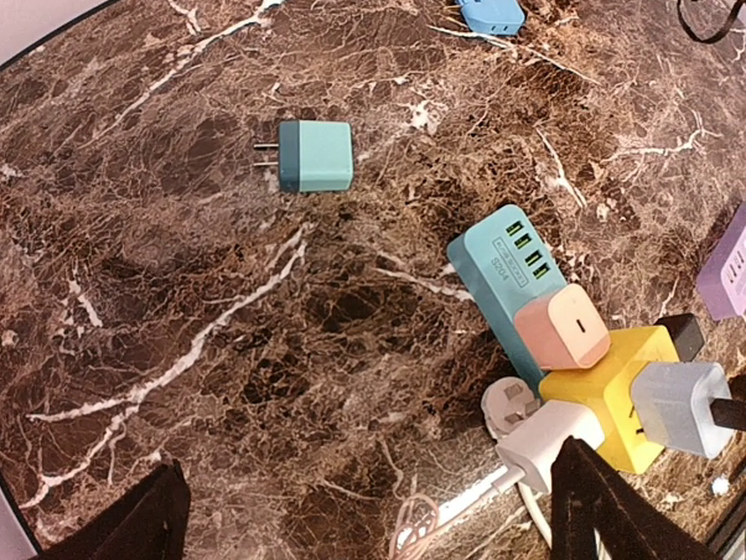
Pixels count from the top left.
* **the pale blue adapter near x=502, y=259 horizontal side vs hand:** right
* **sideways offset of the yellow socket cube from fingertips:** right by 0.12 m
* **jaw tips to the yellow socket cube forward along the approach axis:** 0.07 m
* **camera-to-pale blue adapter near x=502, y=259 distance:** 0.24 m
